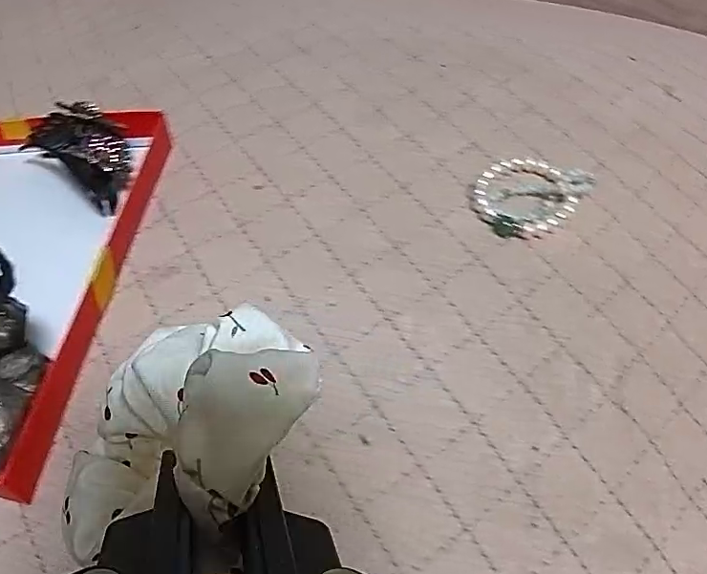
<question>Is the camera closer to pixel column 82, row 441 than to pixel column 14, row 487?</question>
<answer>No.</answer>
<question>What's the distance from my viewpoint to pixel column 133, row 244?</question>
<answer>Around 13.0 inches.</answer>
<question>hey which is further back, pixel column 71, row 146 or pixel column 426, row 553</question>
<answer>Pixel column 71, row 146.</answer>
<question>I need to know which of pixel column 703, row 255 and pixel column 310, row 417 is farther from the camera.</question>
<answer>Pixel column 703, row 255.</answer>
